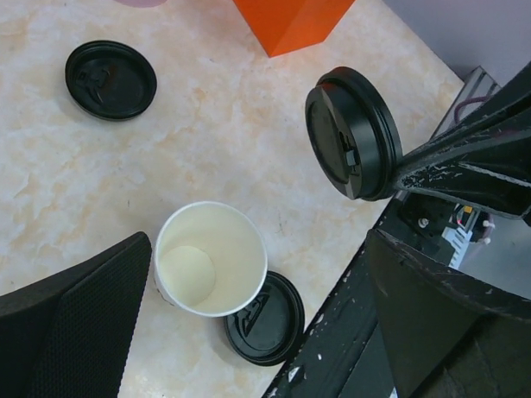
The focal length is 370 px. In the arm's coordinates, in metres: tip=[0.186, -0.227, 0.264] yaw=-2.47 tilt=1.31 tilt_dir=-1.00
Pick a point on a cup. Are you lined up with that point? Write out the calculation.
Cup: pixel (209, 255)
Where the gripper would land, going straight down: (169, 309)
Offset right in the image ≈ 0.035 m
Offset up in the image ≈ 0.054 m
Image right, in the arm's axes = (cos(yaw), sin(yaw)) = (cos(-2.47), sin(-2.47)) = (-0.783, -0.622)
Image up, in the arm's axes = (-sin(yaw), cos(yaw)) = (0.622, -0.783)
Move = offset right × image right + offset up × image up = 0.035 × (-0.783, -0.622) + 0.054 × (0.622, -0.783) = (0.006, -0.064) m
Target = tip + move = (0.186, -0.227) + (0.006, -0.064) = (0.192, -0.291) m
Distance to move = √(0.006² + (-0.064)²) = 0.064 m
Lined up (within 0.02 m)? 0.064 ≥ 0.02, so no
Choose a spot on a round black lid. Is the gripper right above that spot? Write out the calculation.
Round black lid: pixel (351, 128)
Where the gripper would land, going straight down: (169, 309)
Offset right in the image ≈ 0.062 m
Offset up in the image ≈ 0.075 m
Image right, in the arm's axes = (cos(yaw), sin(yaw)) = (cos(-2.47), sin(-2.47)) = (-0.783, -0.622)
Image up, in the arm's axes = (-sin(yaw), cos(yaw)) = (0.622, -0.783)
Move = offset right × image right + offset up × image up = 0.062 × (-0.783, -0.622) + 0.075 × (0.622, -0.783) = (-0.002, -0.097) m
Target = tip + move = (0.186, -0.227) + (-0.002, -0.097) = (0.184, -0.324) m
Distance to move = √((-0.002)² + (-0.097)²) = 0.097 m
Lined up (within 0.02 m)? 0.097 ≥ 0.02, so no
